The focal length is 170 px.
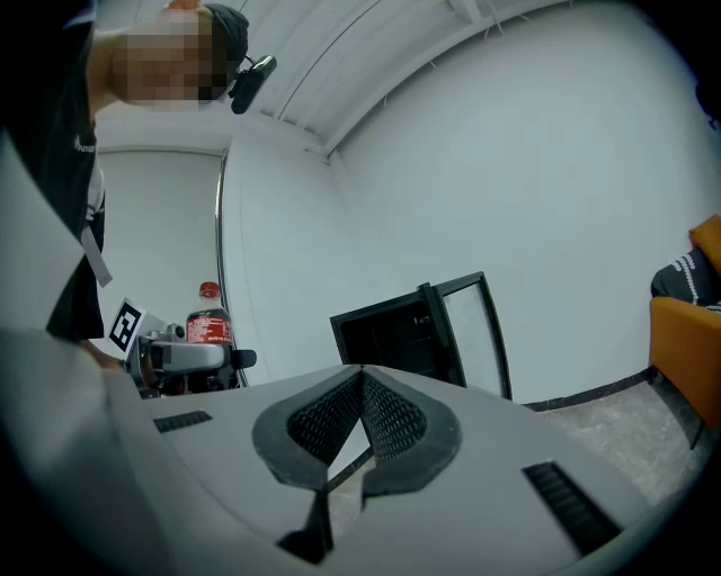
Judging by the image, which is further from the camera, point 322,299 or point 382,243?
point 382,243

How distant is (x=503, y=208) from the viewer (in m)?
0.788

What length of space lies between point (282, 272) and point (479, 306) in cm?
105.4

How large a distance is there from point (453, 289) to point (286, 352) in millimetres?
860

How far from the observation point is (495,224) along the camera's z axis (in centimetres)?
83.6

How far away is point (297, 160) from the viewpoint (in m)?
1.344

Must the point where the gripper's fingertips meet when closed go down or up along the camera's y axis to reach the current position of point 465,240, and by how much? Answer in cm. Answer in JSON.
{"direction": "up", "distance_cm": 34.7}

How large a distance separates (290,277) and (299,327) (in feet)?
1.031

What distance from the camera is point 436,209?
3.505 feet

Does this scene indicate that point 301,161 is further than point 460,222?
Yes

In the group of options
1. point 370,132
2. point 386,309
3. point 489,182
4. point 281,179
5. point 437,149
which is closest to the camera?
point 386,309

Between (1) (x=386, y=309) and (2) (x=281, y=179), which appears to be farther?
(2) (x=281, y=179)

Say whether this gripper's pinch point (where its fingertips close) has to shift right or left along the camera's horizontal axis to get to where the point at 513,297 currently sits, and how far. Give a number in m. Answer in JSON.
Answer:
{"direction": "right", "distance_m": 0.904}

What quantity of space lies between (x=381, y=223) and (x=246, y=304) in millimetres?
1139

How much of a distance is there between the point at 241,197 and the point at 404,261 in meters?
1.235

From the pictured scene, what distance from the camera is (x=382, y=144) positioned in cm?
127.4

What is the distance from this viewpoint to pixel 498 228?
2.710 ft

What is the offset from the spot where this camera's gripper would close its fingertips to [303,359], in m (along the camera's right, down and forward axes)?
(-0.325, 0.367, 0.793)

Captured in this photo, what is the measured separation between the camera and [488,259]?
35.04 inches

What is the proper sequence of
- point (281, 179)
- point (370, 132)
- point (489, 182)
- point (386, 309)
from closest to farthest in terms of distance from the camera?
point (386, 309)
point (489, 182)
point (281, 179)
point (370, 132)

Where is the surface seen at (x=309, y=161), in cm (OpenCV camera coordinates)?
(-52.7, -125.4, 144.2)

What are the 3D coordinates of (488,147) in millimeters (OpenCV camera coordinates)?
(812, -888, 754)

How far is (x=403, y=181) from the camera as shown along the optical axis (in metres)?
1.198

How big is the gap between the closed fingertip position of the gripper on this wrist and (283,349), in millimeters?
896

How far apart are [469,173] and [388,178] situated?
65.0cm

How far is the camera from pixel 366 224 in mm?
1446

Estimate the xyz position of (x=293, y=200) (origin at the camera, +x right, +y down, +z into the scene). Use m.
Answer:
(-0.529, -0.662, 1.185)
